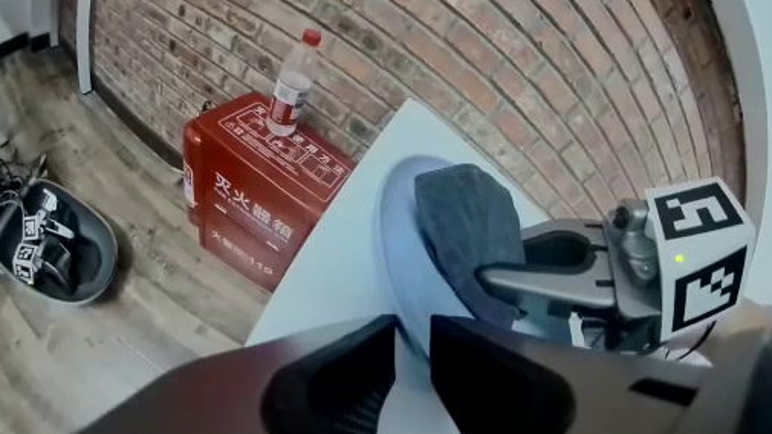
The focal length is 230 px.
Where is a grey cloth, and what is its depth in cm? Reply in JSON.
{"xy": [468, 222], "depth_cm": 17.3}
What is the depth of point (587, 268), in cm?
13.9
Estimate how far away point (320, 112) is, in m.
0.511
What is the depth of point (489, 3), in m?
0.334
